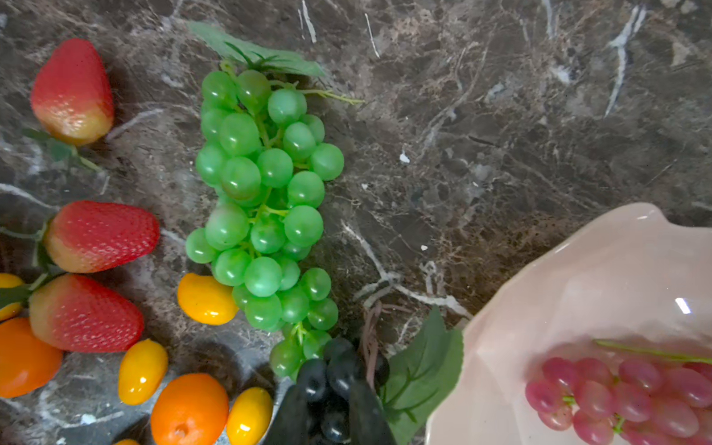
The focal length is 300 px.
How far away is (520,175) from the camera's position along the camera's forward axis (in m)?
0.211

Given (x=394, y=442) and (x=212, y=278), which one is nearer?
(x=394, y=442)

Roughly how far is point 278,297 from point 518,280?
121 mm

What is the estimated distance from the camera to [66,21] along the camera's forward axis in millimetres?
180

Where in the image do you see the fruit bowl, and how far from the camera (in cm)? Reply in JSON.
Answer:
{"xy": [572, 288], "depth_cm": 18.9}

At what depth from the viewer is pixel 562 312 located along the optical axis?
19.7 cm

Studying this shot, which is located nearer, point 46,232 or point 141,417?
point 46,232

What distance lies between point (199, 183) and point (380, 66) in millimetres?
139

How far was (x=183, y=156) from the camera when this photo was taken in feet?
0.617

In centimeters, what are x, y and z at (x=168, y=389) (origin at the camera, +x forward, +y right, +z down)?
(16.6, -11.1, 9.3)

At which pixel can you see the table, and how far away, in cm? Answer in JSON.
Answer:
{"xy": [503, 102], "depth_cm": 21.0}

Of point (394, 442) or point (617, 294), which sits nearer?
point (394, 442)

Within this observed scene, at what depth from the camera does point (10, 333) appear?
0.506 feet

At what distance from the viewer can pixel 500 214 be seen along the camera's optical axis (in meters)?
0.210

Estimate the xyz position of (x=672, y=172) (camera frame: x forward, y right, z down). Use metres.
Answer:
(0.222, 0.211, -0.031)

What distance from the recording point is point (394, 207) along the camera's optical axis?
20.3 cm

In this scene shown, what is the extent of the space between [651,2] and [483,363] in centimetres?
24.9

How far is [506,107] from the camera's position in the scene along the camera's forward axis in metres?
0.211

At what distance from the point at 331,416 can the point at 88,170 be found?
0.679 feet
